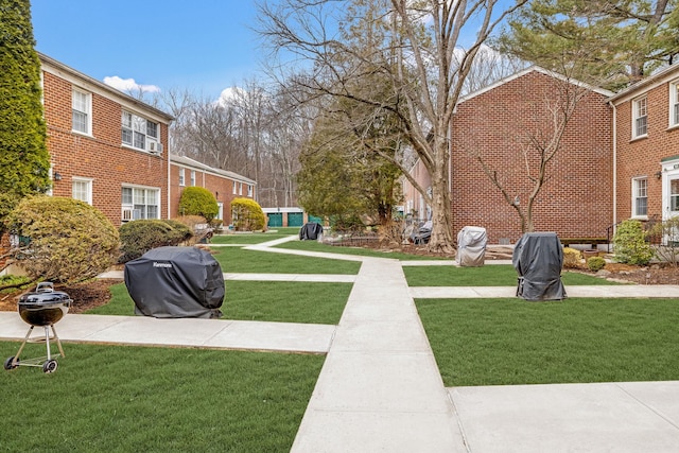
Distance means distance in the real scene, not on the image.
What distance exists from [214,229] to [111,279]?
19.0m

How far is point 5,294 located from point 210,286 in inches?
167

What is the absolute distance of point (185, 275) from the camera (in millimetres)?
6012

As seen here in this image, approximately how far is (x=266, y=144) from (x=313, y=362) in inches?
1924

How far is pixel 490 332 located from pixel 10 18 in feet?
32.3

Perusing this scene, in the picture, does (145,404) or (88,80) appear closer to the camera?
(145,404)

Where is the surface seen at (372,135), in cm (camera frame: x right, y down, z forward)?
(140, -382, 1791)

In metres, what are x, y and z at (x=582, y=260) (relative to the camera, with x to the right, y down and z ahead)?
(6.58, 0.92, 11.55)

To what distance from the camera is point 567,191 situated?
16.9 meters

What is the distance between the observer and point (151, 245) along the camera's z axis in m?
12.2

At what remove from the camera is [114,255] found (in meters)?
7.81

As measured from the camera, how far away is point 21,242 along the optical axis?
830 cm

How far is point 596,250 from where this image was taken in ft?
49.3

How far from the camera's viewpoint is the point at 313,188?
64.7 ft

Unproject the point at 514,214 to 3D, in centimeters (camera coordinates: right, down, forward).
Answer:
(692, -46, 1695)

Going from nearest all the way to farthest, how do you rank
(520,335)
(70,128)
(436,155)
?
(520,335) < (70,128) < (436,155)

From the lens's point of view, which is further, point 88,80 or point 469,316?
point 88,80

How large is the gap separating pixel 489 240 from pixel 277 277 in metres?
10.2

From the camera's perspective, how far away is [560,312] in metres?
6.30

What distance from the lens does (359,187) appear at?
62.2 feet

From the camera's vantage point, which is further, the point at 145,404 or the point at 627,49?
the point at 627,49

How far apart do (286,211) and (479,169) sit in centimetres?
3339

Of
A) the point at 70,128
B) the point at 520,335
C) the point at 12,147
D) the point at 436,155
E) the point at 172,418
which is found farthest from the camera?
the point at 436,155
